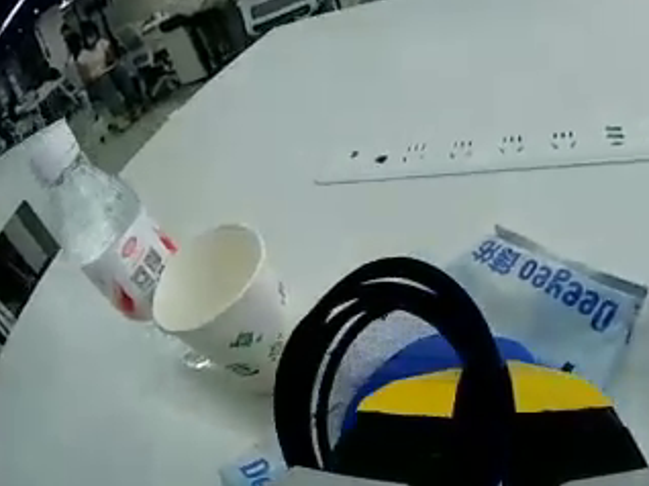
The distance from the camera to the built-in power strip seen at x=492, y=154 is 33.4 centimetres.
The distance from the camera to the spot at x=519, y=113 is 35.8 centimetres.
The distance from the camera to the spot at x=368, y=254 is 31.6 centimetres.
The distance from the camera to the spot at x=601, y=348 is 17.6 centimetres.
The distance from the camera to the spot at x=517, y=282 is 21.7 centimetres.
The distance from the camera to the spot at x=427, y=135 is 39.2 centimetres.
